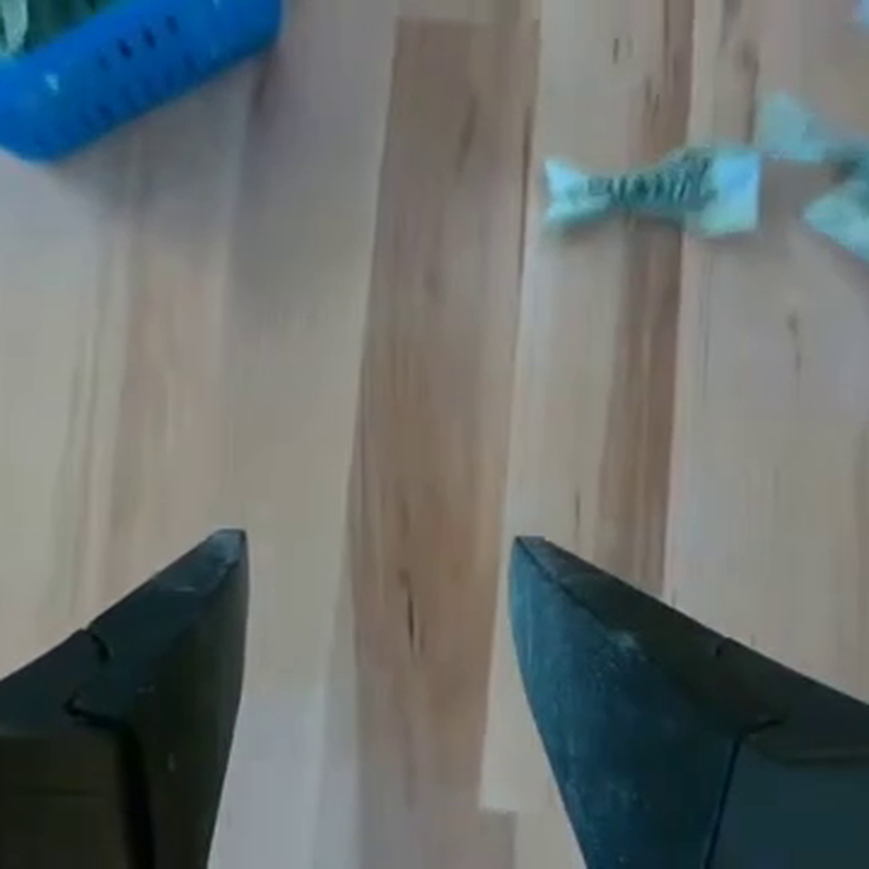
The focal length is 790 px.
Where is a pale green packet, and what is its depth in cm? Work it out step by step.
Pixel: (696, 191)
Endpoints: (549, 190), (759, 190)
Size in the image = 759 - 549 = 210 px
Physical size ≈ 5.7 cm
Distance = focal length · physical size / size in the image = 790 · 5.7 / 210 = 21.4 cm
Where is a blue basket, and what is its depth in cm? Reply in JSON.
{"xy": [42, 100], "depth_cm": 20.9}
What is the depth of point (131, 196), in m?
0.247
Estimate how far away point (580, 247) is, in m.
0.227
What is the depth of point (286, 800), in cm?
21.8
